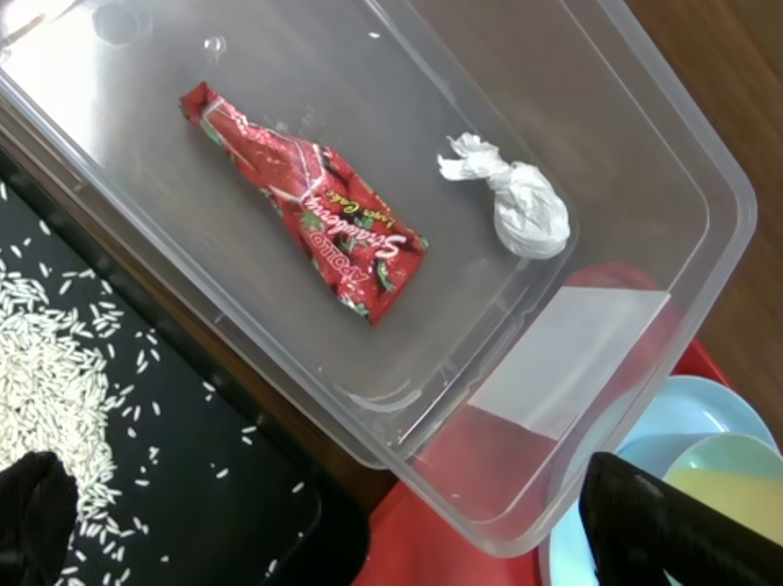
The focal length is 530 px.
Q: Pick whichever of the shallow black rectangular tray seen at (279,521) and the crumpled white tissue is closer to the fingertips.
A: That would be the shallow black rectangular tray.
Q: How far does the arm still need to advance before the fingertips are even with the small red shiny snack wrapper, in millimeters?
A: 174 millimetres along the approach axis.
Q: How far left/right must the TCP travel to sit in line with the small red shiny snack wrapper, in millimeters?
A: Close to 12 millimetres to the left.
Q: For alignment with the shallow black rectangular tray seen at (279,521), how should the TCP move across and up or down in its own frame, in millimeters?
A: You'd move 23 millimetres to the left and 138 millimetres down.
